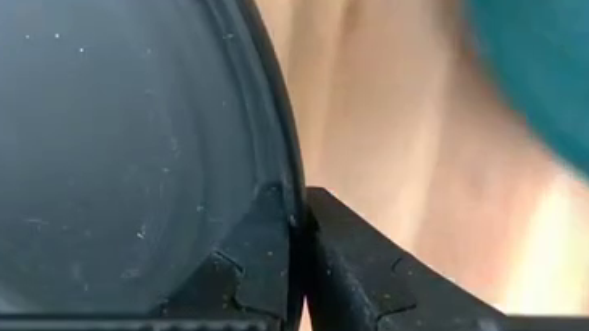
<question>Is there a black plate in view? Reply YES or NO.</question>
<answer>YES</answer>
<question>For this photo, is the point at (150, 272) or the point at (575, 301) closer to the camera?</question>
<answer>The point at (150, 272)</answer>
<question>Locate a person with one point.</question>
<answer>This image doesn't seem to have a person in it.</answer>
